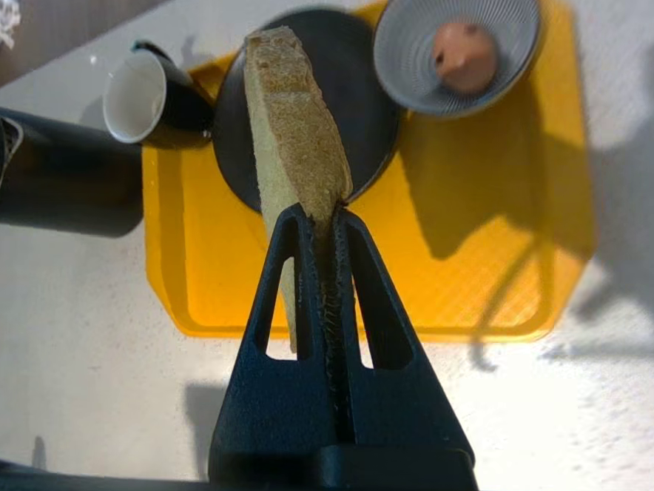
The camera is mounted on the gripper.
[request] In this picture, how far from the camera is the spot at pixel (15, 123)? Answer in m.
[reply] 0.414 meters
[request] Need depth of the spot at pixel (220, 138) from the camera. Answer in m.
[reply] 0.489 meters
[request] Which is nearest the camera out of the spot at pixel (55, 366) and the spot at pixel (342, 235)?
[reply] the spot at pixel (342, 235)
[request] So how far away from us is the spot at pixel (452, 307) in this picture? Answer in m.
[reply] 0.406 meters
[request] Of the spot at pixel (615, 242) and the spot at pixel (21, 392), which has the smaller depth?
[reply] the spot at pixel (615, 242)
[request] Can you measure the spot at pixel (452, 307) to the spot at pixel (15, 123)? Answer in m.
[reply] 0.427 meters
